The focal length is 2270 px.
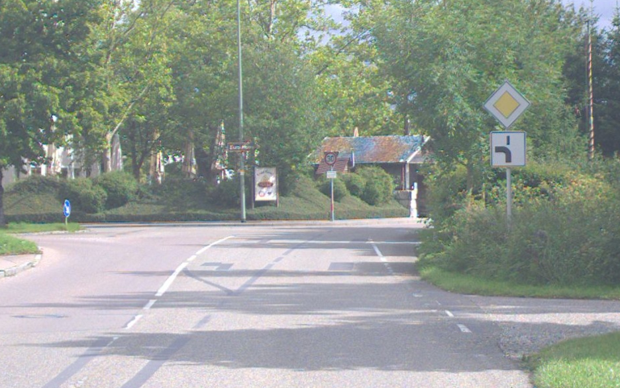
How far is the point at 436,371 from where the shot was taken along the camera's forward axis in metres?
20.1

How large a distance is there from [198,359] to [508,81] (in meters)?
24.1

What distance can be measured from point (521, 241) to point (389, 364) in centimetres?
1846

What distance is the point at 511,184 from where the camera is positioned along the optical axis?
152ft

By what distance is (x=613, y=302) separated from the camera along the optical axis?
33.2 m

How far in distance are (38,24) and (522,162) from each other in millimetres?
43742

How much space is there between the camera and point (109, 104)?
79.7 meters

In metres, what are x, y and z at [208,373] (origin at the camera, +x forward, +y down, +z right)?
(19.90, 1.57, -0.89)

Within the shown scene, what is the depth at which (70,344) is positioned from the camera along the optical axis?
23801mm

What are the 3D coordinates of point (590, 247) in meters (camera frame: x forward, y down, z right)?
(36.88, 0.87, 4.57)

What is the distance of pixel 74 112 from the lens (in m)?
78.7

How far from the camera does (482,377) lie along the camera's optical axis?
760 inches

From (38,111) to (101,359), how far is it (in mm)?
56830

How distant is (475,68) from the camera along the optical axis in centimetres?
4352

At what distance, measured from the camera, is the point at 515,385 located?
18.5 meters

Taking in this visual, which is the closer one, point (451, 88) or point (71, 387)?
point (71, 387)

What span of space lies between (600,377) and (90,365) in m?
5.25

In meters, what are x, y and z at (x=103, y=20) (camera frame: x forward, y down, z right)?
(79.75, -6.03, -7.26)

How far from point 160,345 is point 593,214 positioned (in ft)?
60.3
